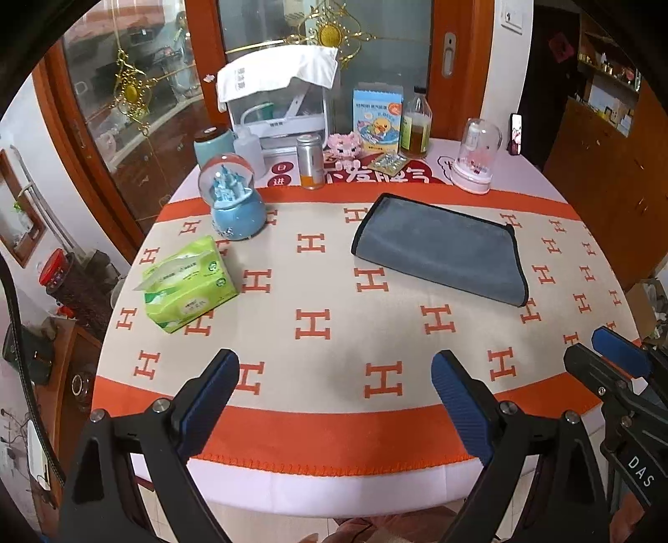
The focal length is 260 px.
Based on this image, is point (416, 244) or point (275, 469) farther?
point (416, 244)

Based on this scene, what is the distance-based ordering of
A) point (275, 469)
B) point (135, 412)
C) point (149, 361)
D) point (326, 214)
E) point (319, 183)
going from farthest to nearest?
point (319, 183), point (326, 214), point (149, 361), point (135, 412), point (275, 469)

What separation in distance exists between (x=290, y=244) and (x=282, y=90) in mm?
413

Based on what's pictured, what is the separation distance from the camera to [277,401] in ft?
0.936

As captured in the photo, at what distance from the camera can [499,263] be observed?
37.2 cm

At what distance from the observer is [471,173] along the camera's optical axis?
48.9cm

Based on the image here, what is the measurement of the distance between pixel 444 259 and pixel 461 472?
0.313 m

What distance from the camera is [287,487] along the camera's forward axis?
22.2 cm

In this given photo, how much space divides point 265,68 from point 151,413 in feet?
2.151

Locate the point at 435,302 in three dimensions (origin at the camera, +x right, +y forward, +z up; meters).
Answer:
(0.151, 0.356, -0.028)

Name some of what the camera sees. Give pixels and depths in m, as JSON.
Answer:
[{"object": "grey towel", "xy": [439, 253], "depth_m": 0.394}, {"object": "desk", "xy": [334, 334], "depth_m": 0.336}]

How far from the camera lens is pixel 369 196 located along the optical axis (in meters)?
0.505

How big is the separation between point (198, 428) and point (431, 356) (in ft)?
0.987

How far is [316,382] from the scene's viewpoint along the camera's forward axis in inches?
11.77

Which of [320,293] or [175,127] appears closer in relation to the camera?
[320,293]

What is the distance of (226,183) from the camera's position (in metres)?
0.379

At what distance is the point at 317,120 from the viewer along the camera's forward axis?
0.549 m

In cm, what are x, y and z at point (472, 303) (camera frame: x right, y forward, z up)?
(21.4, 35.1, -3.0)
